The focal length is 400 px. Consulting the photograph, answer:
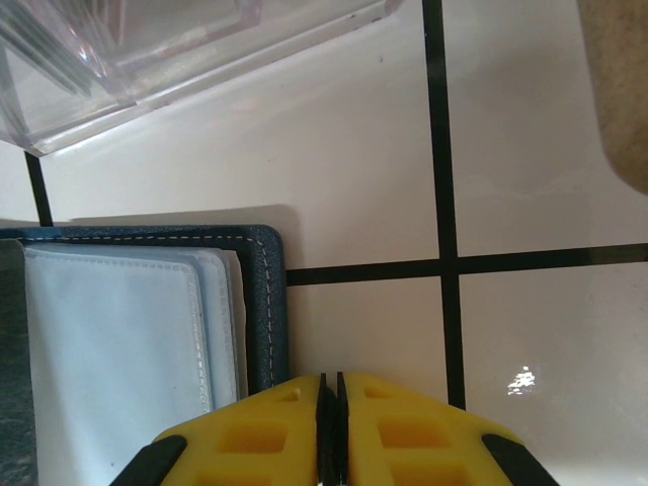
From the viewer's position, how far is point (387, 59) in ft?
0.27

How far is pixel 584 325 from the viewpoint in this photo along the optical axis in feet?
0.28

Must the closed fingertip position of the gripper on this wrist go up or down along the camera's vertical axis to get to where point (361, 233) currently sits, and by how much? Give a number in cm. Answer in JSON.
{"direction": "up", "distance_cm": 3.8}

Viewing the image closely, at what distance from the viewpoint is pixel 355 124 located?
8.7cm

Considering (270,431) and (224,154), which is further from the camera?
(224,154)

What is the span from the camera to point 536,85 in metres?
0.08

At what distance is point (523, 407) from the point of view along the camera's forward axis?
0.301 feet

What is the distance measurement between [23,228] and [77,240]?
1.6 cm

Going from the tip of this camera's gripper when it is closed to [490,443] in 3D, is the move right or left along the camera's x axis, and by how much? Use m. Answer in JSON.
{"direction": "right", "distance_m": 0.023}

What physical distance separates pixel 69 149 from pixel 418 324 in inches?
3.73

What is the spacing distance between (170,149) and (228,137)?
0.01 m

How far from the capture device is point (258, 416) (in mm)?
71

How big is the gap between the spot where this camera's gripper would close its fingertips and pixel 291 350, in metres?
0.01

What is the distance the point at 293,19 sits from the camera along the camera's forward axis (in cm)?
8.5

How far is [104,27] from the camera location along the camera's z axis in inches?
3.57

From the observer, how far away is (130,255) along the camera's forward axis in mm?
94

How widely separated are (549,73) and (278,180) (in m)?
0.06

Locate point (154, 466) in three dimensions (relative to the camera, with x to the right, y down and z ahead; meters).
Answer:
(-0.024, 0.031, 0.057)

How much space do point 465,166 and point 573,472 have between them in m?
0.08

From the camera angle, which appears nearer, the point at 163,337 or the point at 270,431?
the point at 270,431

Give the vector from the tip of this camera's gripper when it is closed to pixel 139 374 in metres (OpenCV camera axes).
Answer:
(-0.047, -0.003, 0.005)

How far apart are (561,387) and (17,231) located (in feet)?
0.46

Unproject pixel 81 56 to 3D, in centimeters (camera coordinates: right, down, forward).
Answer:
(-5.7, -4.5, 9.3)

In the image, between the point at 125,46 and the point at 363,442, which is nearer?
the point at 363,442

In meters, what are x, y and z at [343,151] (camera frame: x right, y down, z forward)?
(0.004, -0.021, 0.088)
